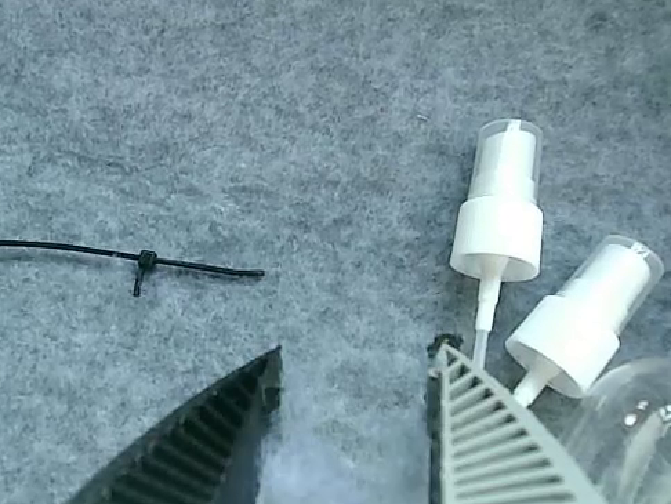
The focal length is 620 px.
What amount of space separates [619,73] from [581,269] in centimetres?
6.6

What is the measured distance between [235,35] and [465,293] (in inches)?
4.25

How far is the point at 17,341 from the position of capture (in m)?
0.176

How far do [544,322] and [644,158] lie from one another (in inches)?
2.55

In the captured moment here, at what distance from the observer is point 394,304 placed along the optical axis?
17.8 cm

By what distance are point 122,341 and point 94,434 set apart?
2.7cm

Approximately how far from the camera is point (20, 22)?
0.202m

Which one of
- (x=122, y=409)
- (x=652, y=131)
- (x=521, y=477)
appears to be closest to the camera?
(x=521, y=477)

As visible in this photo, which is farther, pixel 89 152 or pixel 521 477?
pixel 89 152

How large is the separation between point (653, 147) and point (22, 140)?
19.0 cm

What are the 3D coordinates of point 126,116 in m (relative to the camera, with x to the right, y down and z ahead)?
(-0.065, -0.042, 0.193)

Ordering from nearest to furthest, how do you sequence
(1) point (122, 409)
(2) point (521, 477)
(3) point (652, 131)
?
(2) point (521, 477) → (1) point (122, 409) → (3) point (652, 131)

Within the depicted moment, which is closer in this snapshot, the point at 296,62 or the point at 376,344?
the point at 376,344

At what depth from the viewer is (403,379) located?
0.173 meters

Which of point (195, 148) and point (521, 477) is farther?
point (195, 148)

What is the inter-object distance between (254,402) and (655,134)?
14.5cm

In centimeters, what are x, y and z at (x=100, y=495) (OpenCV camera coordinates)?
(-3.4, 3.5, 8.7)

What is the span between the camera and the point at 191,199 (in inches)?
7.35

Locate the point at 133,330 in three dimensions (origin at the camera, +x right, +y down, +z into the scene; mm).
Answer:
(-59, 23, 177)

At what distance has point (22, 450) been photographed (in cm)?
16.8

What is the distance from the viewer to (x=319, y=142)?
19.1 cm

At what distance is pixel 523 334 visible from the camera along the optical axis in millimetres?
161

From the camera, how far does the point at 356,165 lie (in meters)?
0.189
